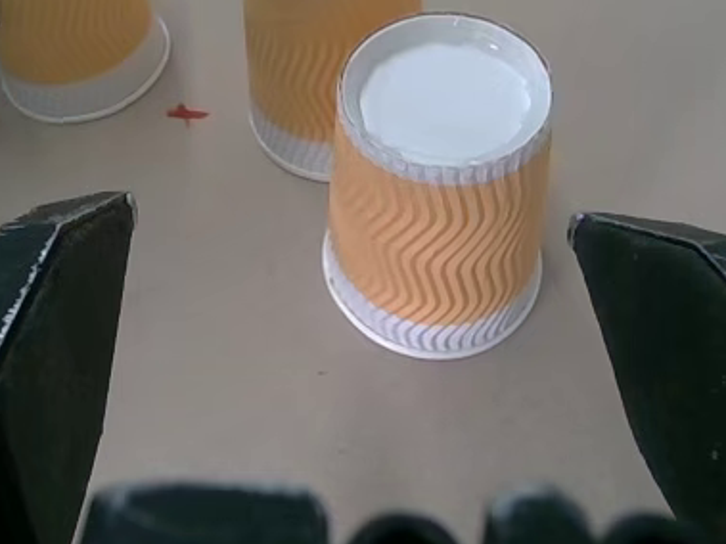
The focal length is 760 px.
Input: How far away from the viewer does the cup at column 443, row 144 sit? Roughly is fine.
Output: about 19 centimetres
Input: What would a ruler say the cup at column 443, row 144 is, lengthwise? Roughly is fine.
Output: about 10 centimetres
